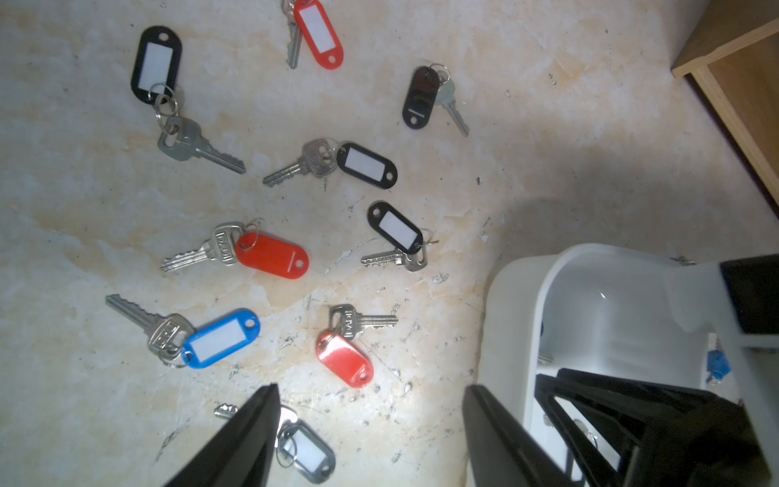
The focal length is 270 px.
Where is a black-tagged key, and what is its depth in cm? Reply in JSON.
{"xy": [361, 163], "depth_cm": 20.4}
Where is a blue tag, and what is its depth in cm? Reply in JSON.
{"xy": [233, 330], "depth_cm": 18.0}
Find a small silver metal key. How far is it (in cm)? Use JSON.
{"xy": [190, 146], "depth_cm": 17.7}
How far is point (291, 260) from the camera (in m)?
0.190
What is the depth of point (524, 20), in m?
0.250
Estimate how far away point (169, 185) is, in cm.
17.4
